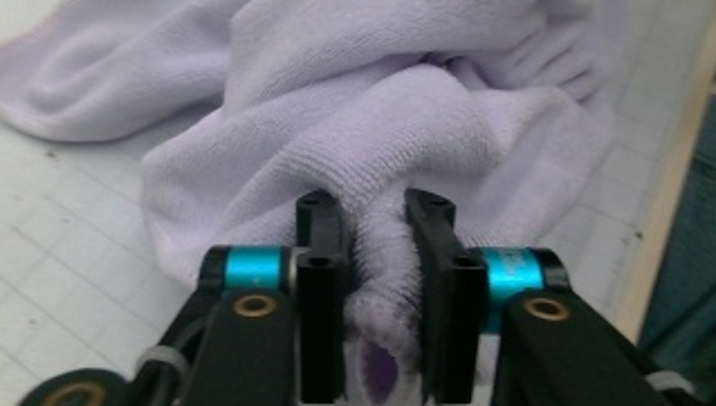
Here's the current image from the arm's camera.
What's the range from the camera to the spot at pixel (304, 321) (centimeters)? Approximately 8.1 centimeters.
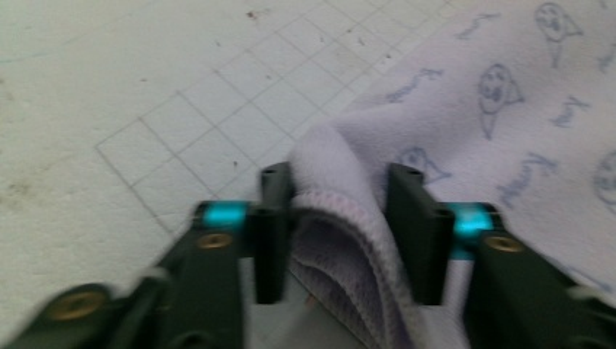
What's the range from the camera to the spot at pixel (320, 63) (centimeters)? Approximately 15.1 centimeters.
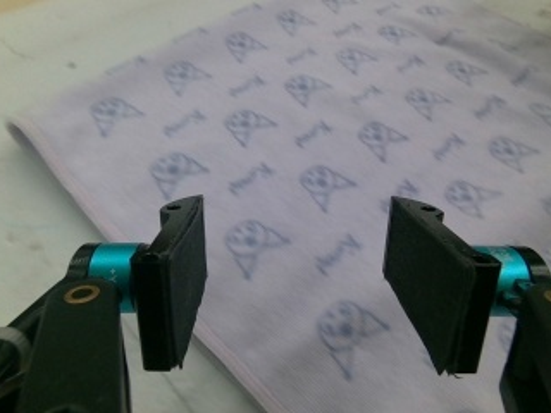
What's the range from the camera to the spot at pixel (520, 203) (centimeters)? Approximately 21.3 centimeters.
